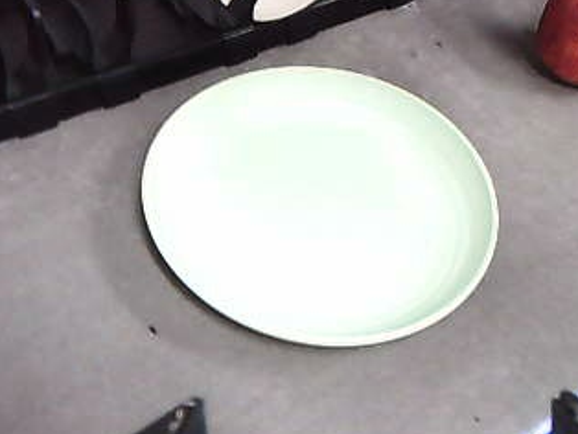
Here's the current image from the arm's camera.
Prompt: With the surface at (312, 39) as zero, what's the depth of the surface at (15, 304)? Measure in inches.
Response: -5.8 inches

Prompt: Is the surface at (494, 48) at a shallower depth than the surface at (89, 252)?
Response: no

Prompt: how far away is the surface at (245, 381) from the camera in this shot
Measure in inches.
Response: 16.7 inches

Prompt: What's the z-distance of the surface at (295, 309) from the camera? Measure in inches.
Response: 17.5 inches

